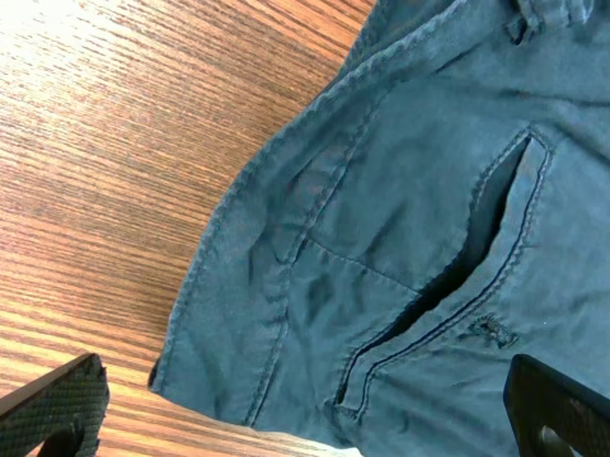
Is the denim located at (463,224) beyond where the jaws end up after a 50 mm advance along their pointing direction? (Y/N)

Y.

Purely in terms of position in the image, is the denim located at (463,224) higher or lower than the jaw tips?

Higher.

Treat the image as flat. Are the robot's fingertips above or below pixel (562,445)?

Above.

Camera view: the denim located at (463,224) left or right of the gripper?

Right.

